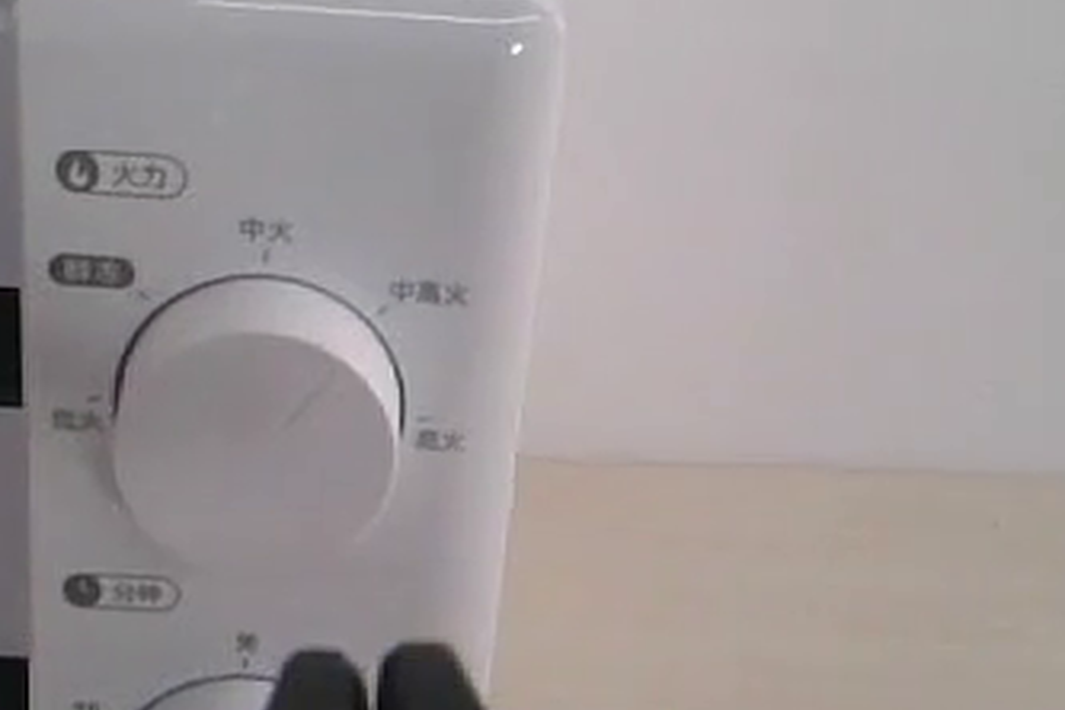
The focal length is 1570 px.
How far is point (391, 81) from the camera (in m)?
0.229
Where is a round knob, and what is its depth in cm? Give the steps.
Location: (260, 407)
Endpoints: (257, 279), (257, 564)
Apparent size = 564 - 279 = 285 px
Physical size ≈ 4.4 cm
Depth = focal length × physical size / apparent size = 1570 × 4.4 / 285 = 24.2 cm
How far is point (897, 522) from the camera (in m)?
0.619
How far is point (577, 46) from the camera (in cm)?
56.5
